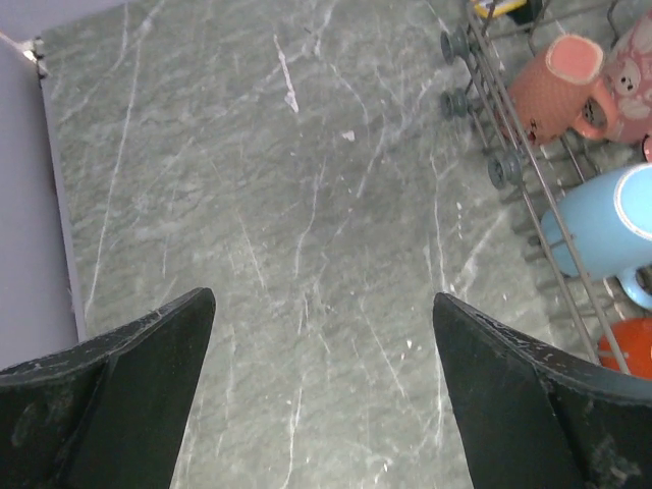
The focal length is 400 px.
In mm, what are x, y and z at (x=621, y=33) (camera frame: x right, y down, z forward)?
(315, -227, 420)

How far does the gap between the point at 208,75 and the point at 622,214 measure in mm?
427

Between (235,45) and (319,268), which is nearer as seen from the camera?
(319,268)

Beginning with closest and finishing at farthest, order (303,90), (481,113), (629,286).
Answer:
1. (629,286)
2. (481,113)
3. (303,90)

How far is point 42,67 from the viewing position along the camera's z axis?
0.49 metres

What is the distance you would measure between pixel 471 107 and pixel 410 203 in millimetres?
111

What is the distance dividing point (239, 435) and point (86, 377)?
34.4 centimetres

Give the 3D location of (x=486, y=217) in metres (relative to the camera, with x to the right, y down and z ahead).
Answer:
(0.160, -0.029, 0.394)

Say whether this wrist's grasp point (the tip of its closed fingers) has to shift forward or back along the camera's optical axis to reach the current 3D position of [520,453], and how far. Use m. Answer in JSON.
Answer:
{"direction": "back", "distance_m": 0.066}

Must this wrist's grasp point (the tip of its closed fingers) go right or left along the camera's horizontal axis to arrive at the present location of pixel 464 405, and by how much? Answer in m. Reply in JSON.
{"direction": "right", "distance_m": 0.039}

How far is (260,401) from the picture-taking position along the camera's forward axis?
37.9 cm

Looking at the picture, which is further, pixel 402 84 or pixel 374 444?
pixel 402 84

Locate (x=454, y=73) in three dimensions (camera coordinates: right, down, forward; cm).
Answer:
(14.1, -18.8, 42.9)

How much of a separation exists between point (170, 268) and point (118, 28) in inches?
12.43

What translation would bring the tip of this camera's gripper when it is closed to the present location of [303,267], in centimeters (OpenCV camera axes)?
(-2.3, 0.2, 25.3)

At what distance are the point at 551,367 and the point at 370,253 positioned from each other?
0.32 meters

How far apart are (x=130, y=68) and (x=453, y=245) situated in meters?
0.42

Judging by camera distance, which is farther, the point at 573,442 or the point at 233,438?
the point at 233,438

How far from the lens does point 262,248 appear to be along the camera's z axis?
1.347 feet

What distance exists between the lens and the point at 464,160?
0.41 m

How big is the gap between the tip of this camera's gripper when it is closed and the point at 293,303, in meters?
0.25

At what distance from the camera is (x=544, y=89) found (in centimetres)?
33.4

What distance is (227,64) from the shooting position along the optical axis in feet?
1.51

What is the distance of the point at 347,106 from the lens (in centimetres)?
43.4

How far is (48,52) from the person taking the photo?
0.49 m

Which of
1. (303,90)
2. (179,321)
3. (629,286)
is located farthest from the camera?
(303,90)

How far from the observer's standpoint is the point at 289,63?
45.2 centimetres
